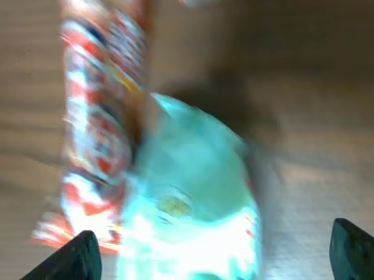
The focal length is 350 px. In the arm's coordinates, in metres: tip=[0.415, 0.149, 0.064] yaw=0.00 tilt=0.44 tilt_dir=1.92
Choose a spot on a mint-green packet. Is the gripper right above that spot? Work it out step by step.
Mint-green packet: at (187, 211)
Going straight down, the gripper lands at: (222, 217)
Gap right in the image: about -0.013 m
Gap up in the image: about 0.002 m
Image right, in the arm's axes = (cos(yaw), sin(yaw)) = (cos(0.00), sin(0.00)) = (1.000, 0.000)
Image up, in the arm's axes = (-sin(yaw), cos(yaw)) = (0.000, 1.000)
Move = gap right * image right + gap up * image up = -0.013 * (1.000, 0.000) + 0.002 * (0.000, 1.000) = (-0.013, 0.002) m
Target = tip + move = (0.415, 0.149) + (-0.013, 0.002) = (0.402, 0.151) m
Length of the move = sqrt((-0.013)^2 + 0.002^2) = 0.013 m
Lined up (within 0.02 m)? 0.013 < 0.02, so yes
